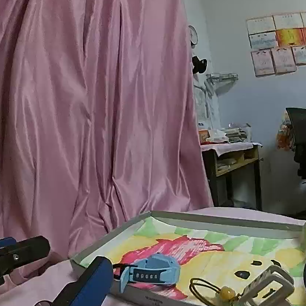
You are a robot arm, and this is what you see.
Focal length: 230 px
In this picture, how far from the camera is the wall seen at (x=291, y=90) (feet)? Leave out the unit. 5.8
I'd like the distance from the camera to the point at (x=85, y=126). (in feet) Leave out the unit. 2.4
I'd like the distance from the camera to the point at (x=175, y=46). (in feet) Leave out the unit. 4.2
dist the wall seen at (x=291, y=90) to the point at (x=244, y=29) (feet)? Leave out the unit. 2.8
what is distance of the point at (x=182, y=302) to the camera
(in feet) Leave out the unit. 0.7
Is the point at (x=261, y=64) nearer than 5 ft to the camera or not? Nope
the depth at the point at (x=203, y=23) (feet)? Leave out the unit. 7.3
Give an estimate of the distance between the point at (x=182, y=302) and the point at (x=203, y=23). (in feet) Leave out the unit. 8.7
